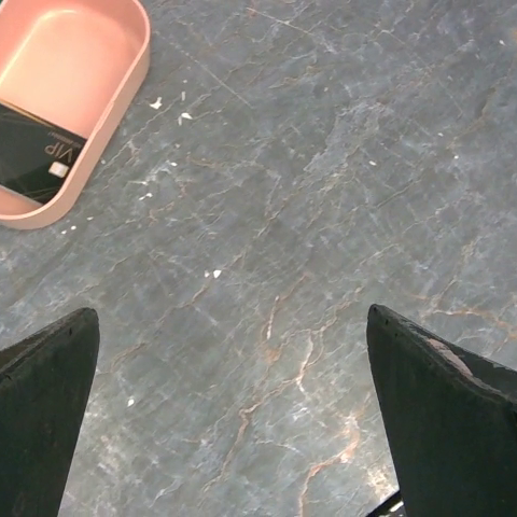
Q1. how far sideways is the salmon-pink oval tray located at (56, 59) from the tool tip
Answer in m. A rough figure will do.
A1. 0.14 m to the left

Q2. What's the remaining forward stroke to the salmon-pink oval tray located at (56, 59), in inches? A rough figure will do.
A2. 10 in

